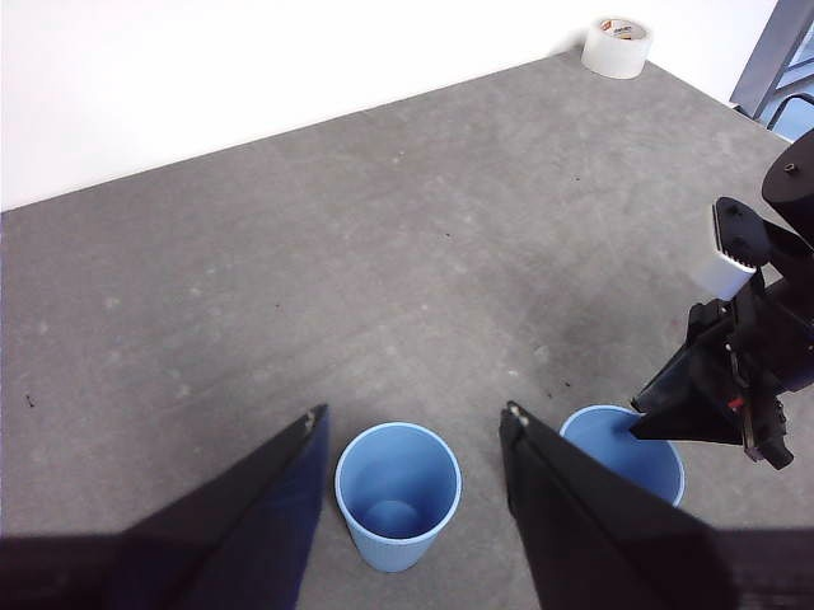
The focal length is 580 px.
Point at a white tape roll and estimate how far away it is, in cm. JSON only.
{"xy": [617, 47], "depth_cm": 97.6}
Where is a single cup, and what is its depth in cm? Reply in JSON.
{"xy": [397, 497], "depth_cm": 48.0}
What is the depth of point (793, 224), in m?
0.32
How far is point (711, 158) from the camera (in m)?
0.86
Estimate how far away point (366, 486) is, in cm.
44.9
